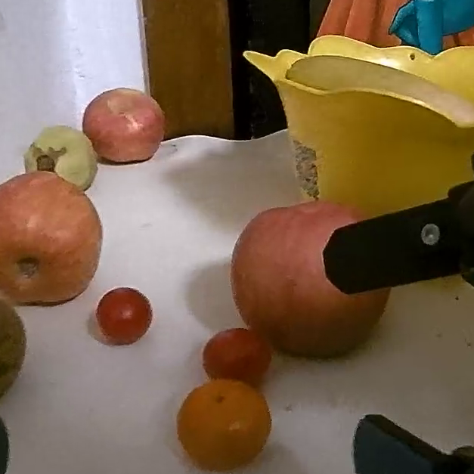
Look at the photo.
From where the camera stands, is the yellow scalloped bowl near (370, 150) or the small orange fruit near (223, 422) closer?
The small orange fruit, I think.
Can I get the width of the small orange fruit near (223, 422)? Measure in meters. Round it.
Around 0.03 m across.
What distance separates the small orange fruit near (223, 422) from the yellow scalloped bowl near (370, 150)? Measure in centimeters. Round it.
Around 14 cm.
